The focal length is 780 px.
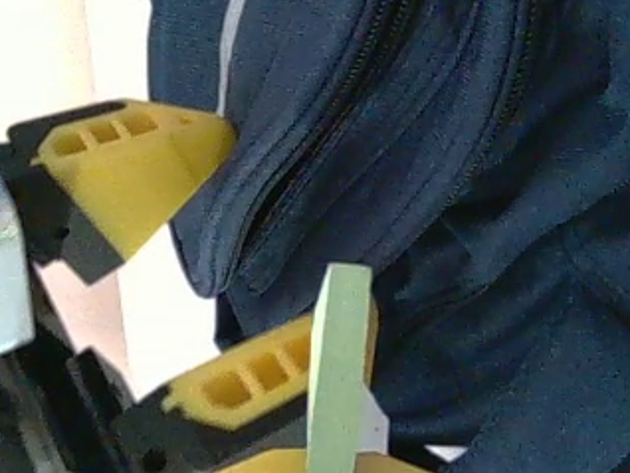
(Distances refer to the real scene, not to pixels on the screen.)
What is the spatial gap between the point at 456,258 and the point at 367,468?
14.7 centimetres

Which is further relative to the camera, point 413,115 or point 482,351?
point 482,351

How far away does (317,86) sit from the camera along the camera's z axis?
0.634 ft

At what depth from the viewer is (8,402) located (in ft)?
0.66

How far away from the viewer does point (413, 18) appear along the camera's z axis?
0.17 m

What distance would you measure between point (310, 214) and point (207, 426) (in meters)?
0.08

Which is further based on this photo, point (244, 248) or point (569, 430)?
point (244, 248)

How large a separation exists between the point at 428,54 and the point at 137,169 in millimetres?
120

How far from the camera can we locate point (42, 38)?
2.798 ft

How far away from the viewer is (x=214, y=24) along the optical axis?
0.29 meters

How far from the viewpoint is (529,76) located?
0.539 feet

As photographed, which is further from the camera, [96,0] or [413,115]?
[96,0]

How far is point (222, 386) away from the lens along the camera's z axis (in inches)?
7.59

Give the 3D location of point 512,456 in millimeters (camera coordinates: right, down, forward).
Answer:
(53, 59, 211)

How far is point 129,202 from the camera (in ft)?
0.87

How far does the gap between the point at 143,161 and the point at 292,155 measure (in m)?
0.06

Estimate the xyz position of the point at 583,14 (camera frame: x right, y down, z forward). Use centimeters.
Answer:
(5.5, -4.6, 15.7)

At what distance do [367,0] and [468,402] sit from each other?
0.14m

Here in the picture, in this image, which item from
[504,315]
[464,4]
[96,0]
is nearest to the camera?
[464,4]

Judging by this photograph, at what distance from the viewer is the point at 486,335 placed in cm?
24.1

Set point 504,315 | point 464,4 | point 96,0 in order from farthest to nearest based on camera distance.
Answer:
point 96,0, point 504,315, point 464,4

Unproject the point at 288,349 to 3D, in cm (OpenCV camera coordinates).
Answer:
(-0.7, 2.9, 19.9)

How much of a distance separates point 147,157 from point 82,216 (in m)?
0.03
